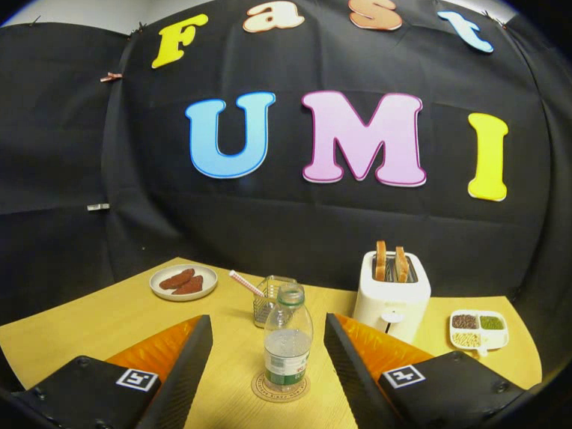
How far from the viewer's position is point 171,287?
1.958 ft

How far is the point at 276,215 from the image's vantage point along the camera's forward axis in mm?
723

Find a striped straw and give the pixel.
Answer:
(245, 283)

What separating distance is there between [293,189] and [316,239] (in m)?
0.175

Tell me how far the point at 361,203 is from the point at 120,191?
3.326 feet

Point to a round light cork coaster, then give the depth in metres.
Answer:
(279, 388), 0.253 metres

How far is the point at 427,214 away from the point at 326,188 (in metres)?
0.290

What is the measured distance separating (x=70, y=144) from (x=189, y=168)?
2.093ft

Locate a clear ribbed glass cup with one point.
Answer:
(270, 299)

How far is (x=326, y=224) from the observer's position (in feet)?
2.220

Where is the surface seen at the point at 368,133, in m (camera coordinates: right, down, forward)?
(0.222, -0.245, 0.595)

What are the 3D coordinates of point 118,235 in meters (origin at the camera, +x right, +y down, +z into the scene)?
(-0.776, 0.110, 0.950)

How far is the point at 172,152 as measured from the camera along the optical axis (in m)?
0.821

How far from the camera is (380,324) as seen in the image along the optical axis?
324 mm

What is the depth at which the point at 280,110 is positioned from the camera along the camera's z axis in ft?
2.169

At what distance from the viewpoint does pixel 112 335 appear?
0.370 metres

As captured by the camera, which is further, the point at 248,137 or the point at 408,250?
the point at 248,137

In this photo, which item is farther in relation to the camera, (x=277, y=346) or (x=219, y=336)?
(x=219, y=336)

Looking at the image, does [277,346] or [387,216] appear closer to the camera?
[277,346]

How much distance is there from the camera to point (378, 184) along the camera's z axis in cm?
61.2
